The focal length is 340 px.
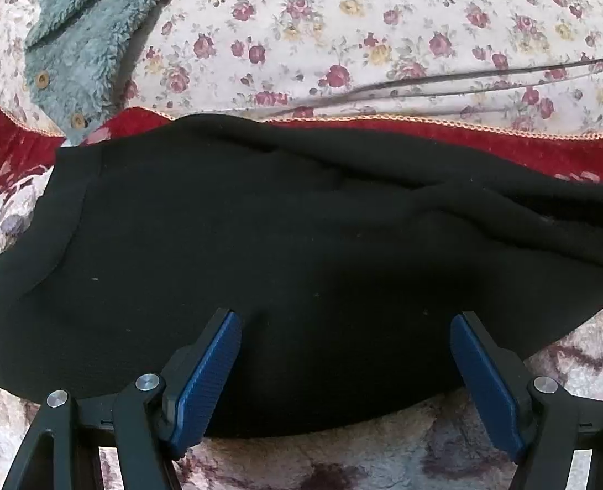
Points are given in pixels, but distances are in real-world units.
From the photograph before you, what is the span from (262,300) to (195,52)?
0.318 m

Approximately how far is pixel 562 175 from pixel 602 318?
186 millimetres

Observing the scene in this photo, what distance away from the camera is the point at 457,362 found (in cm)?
9.8

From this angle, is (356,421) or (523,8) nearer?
(356,421)

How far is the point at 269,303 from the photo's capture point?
0.154 metres

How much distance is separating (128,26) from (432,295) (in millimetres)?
416

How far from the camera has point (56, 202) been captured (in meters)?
0.224

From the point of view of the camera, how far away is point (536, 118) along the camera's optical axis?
12.00 inches

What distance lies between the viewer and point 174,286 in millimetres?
166

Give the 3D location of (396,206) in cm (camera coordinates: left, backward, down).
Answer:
(-5.2, -18.1, -2.1)

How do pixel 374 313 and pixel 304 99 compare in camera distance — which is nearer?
pixel 374 313

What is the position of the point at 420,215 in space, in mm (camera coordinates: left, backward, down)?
(-63, -175, -15)

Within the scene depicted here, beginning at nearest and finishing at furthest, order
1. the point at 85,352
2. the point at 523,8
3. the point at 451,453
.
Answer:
1. the point at 451,453
2. the point at 85,352
3. the point at 523,8

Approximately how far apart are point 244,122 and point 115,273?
14.8 cm

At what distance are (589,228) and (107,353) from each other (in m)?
0.267

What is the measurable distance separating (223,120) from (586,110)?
41.1cm

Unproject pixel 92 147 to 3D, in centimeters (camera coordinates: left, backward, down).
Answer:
(20.6, -27.7, -9.1)

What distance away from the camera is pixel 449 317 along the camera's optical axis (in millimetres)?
138

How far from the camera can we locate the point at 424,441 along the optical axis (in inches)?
4.37

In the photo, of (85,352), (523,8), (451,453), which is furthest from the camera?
(523,8)

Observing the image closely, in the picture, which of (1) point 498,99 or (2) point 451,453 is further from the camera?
(1) point 498,99

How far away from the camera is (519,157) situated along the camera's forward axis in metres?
0.274

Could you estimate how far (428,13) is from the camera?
0.284 metres
